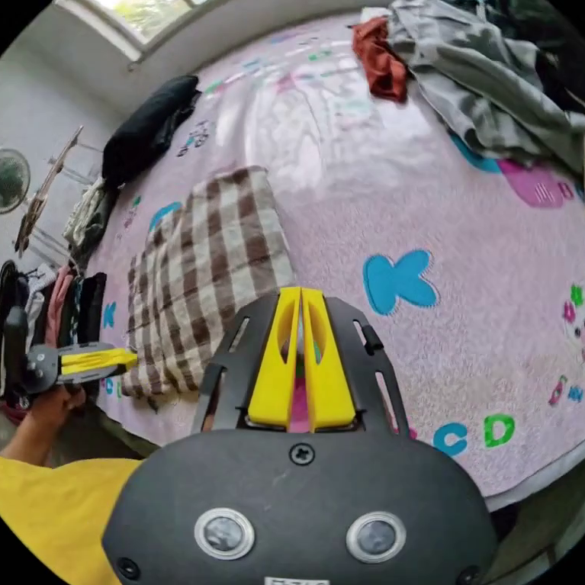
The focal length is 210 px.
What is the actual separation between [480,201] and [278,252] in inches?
11.38

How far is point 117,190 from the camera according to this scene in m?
0.71

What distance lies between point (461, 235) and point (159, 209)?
0.64 metres

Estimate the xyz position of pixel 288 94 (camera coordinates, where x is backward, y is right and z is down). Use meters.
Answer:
(-0.410, -0.013, -0.510)

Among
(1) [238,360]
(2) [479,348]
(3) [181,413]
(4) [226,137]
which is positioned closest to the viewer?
(1) [238,360]

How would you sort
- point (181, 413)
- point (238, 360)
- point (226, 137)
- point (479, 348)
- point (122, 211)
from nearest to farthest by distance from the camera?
point (238, 360)
point (479, 348)
point (181, 413)
point (226, 137)
point (122, 211)

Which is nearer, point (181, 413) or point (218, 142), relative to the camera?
point (181, 413)

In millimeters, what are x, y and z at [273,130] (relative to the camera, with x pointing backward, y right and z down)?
(-382, -43, -348)

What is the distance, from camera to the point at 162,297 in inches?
11.71

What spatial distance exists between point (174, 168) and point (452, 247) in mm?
705

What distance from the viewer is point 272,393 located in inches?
2.54

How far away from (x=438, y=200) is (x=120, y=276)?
0.74m

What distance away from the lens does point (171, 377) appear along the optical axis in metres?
0.28

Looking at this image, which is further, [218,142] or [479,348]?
[218,142]

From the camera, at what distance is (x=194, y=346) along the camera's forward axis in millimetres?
271

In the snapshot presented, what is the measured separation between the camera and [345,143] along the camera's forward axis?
0.994ft

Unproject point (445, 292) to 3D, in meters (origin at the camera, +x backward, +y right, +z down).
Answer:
(-0.208, 0.176, 0.001)

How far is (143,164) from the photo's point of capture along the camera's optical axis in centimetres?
60.9

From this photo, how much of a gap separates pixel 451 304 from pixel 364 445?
22.8 cm

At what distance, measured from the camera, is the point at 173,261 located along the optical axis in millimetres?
295

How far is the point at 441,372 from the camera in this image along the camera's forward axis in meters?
0.19

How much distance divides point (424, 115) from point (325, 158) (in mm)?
221

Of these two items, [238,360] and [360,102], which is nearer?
[238,360]
